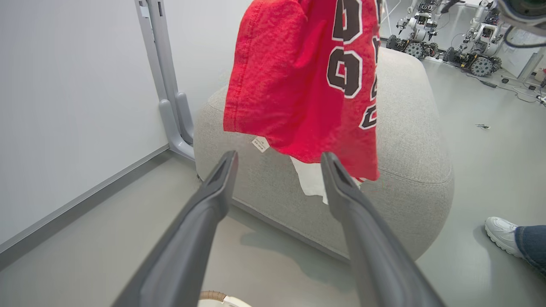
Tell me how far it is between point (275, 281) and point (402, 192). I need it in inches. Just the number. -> 14
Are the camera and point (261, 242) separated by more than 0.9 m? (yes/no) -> No.
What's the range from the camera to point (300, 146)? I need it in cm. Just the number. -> 26
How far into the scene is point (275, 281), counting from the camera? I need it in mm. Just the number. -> 480
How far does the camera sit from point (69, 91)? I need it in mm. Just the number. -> 436
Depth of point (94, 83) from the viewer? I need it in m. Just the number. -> 0.47
